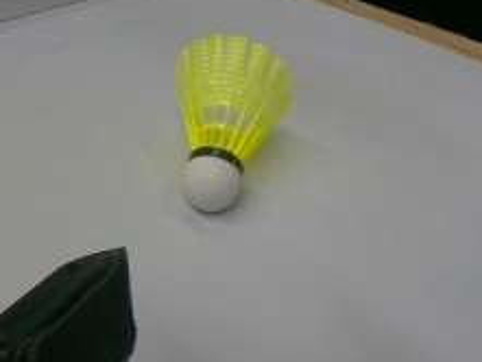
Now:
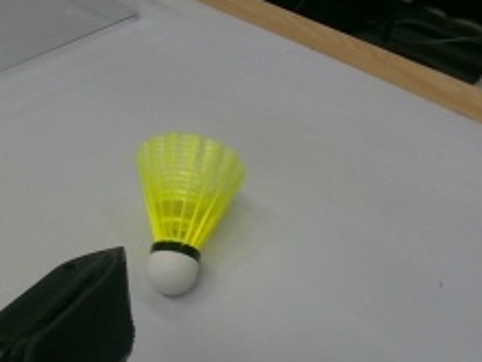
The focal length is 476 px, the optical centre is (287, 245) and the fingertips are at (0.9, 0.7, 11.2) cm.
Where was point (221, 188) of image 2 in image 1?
[268, 98]
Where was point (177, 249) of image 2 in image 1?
[219, 156]
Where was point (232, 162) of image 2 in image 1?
[281, 73]
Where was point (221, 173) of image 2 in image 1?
[269, 82]
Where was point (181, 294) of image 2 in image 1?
[219, 211]
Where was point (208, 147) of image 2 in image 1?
[256, 51]
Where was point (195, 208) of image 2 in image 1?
[239, 115]
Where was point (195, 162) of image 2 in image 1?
[241, 65]
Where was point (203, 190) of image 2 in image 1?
[249, 97]
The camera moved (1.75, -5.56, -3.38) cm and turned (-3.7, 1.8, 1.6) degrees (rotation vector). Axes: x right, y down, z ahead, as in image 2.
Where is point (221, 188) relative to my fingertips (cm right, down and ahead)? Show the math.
In image 1: (268, 98)
Lens distortion: small
Without the rotation = (268, 98) rotated by (3.7, -1.8, -1.6) degrees = (248, 64)
Shift in y = 64 - 188 = -124 px
Pixels from centre = 64 - 245 = -181 px
Depth = (focal length * move down - pixels from centre * move ahead) / shift = (476 * (-5.56) - (-181) * (-3.38)) / (-124) = (-2646.56 - 611.78) / (-124) = -3258.34 / (-124) = 26.3 cm
Right of the camera = (x - centre x) * depth / focal length = (221 - 287) * 26.3 / 476 = -3.6 cm
Down from the camera = (y - centre y) * depth / focal length = (188 - 245) * 26.3 / 476 = -3.1 cm
Offset = (right, down, depth) - fingertips = (-3.6, -3.1, 26.3) - (0.9, 0.7, 11.2) = (-4.5, -3.8, 15.1) cm
Between the fingers? no
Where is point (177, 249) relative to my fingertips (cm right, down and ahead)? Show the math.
In image 1: (219, 156)
Lens distortion: small
Without the rotation = (219, 156) rotated by (3.7, -1.8, -1.6) degrees = (200, 125)
Shift in y = 125 - 249 = -124 px
Pixels from centre = 125 - 245 = -120 px
Depth = (focal length * move down - pixels from centre * move ahead) / shift = (476 * (-5.56) - (-120) * (-3.38)) / (-124) = (-2646.56 - 405.6) / (-124) = -3052.16 / (-124) = 24.6 cm
Right of the camera = (x - centre x) * depth / focal length = (177 - 287) * 24.6 / 476 = -5.7 cm
Down from the camera = (y - centre y) * depth / focal length = (249 - 245) * 24.6 / 476 = 0.2 cm
Offset = (right, down, depth) - fingertips = (-5.7, 0.2, 24.6) - (0.9, 0.7, 11.2) = (-6.6, -0.5, 13.4) cm
Between the fingers? no
